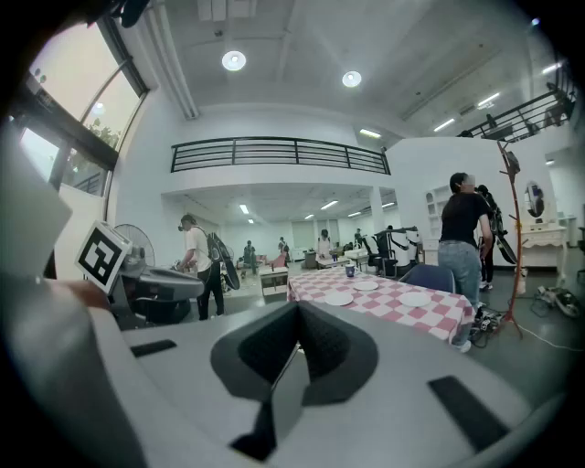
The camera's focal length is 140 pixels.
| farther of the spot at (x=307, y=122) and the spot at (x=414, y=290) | The spot at (x=307, y=122) |
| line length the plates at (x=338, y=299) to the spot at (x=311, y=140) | 3.83 m |
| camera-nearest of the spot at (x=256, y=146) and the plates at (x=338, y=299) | The plates at (x=338, y=299) |
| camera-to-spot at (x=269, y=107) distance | 3.03 m |
